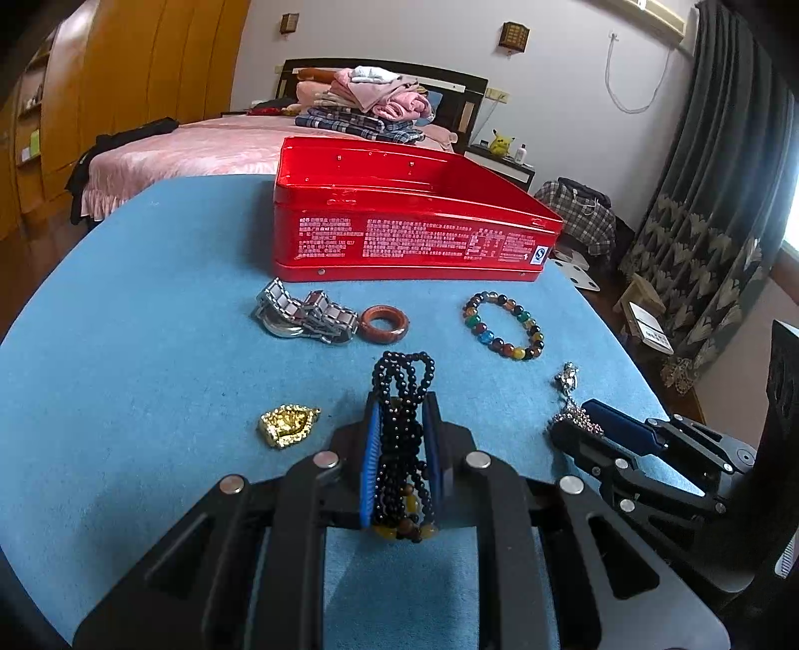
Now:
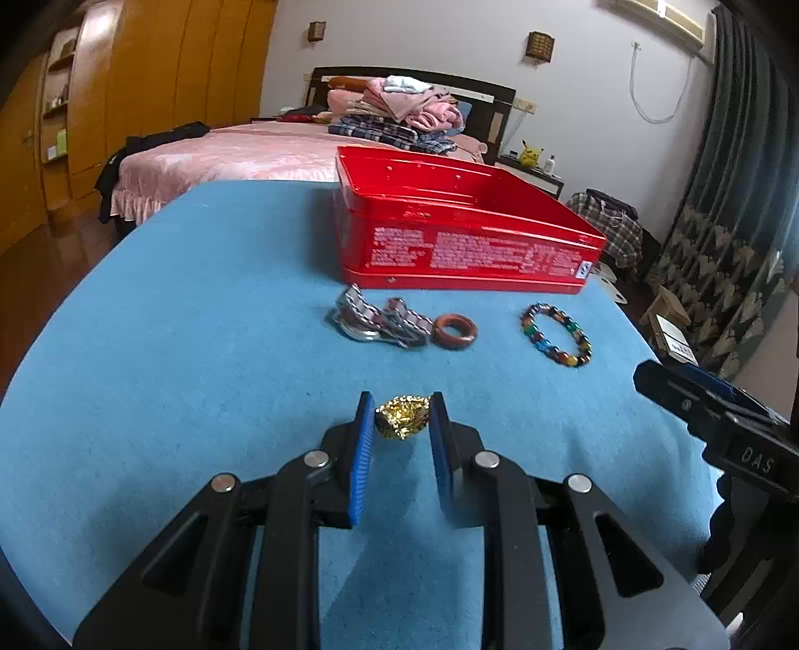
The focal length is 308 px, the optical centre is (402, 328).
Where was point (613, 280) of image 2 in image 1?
[586, 268]
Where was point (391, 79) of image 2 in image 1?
[359, 69]
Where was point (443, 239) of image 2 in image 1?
[374, 226]
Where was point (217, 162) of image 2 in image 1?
[181, 158]
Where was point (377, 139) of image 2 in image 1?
[344, 130]
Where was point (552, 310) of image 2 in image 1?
[501, 299]
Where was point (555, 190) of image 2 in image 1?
[525, 179]
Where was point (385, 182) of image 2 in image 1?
[337, 172]
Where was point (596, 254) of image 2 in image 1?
[552, 238]
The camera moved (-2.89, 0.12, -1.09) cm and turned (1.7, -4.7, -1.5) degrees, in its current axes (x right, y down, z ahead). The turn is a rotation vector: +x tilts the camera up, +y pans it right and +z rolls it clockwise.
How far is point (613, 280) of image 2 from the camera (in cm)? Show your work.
Same point in image 1: (586, 268)
Lens distortion: too large to triangulate
Depth ≈ 171.2 cm
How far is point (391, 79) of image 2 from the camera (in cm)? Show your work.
Same point in image 1: (359, 69)
Lens distortion: too large to triangulate
Depth ≈ 107.1 cm
